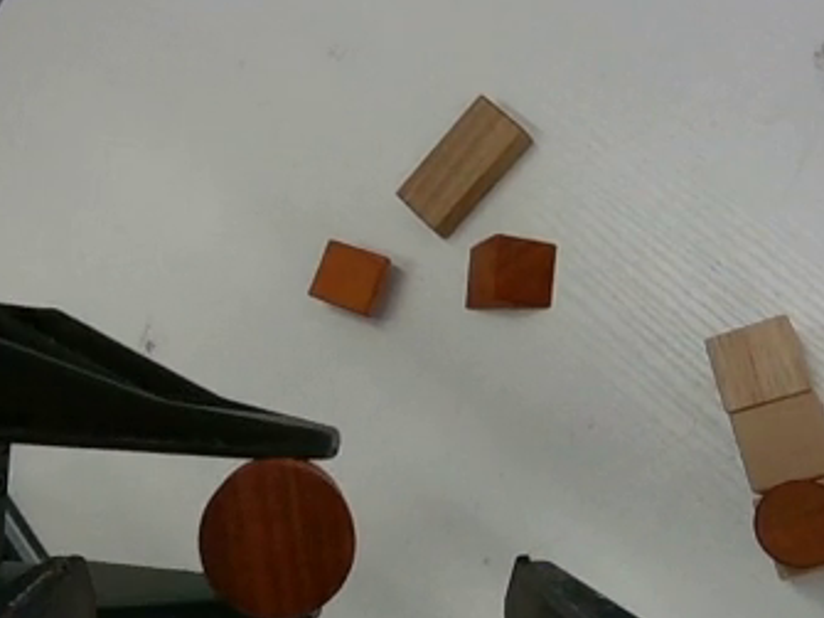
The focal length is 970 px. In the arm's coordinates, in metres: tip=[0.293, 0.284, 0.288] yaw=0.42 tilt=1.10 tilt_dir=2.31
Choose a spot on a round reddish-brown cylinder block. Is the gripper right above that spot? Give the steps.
Round reddish-brown cylinder block: pixel (279, 537)
Where the gripper would land: (676, 587)
Gap right in the image ≈ -0.018 m
Gap up in the image ≈ 0.008 m
Image right, in the arm's axes = (cos(yaw), sin(yaw)) = (cos(0.42), sin(0.42)) = (0.913, 0.408)
Image up, in the arm's axes = (-sin(yaw), cos(yaw)) = (-0.408, 0.913)
Move = gap right × image right + gap up × image up = -0.018 × (0.913, 0.408) + 0.008 × (-0.408, 0.913) = (-0.020, 0.000) m
Target = tip + move = (0.293, 0.284) + (-0.020, 0.000) = (0.273, 0.284) m
Distance to move = √((-0.020)² + 0.000²) = 0.02000 m
Lined up (within 0.02 m)? 0.02000 ≥ 0.02, so no
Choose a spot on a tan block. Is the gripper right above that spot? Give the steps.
Tan block: pixel (785, 439)
Where the gripper would land: (676, 587)
Gap right in the image ≈ 0.047 m
Gap up in the image ≈ 0.051 m
Image right, in the arm's axes = (cos(yaw), sin(yaw)) = (cos(0.42), sin(0.42)) = (0.913, 0.408)
Image up, in the arm's axes = (-sin(yaw), cos(yaw)) = (-0.408, 0.913)
Move = gap right × image right + gap up × image up = 0.047 × (0.913, 0.408) + 0.051 × (-0.408, 0.913) = (0.022, 0.066) m
Target = tip + move = (0.293, 0.284) + (0.022, 0.066) = (0.315, 0.350) m
Distance to move = √(0.022² + 0.066²) = 0.070 m
Lined up (within 0.02 m)? 0.070 ≥ 0.02, so no
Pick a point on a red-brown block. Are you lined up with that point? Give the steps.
Red-brown block: pixel (507, 274)
Where the gripper would land: (676, 587)
Gap right in the image ≈ -0.059 m
Gap up in the image ≈ 0.136 m
Image right, in the arm's axes = (cos(yaw), sin(yaw)) = (cos(0.42), sin(0.42)) = (0.913, 0.408)
Image up, in the arm's axes = (-sin(yaw), cos(yaw)) = (-0.408, 0.913)
Move = gap right × image right + gap up × image up = -0.059 × (0.913, 0.408) + 0.136 × (-0.408, 0.913) = (-0.109, 0.100) m
Target = tip + move = (0.293, 0.284) + (-0.109, 0.100) = (0.184, 0.384) m
Distance to move = √((-0.109)² + 0.100²) = 0.148 m
Lined up (within 0.02 m)? 0.148 ≥ 0.02, so no
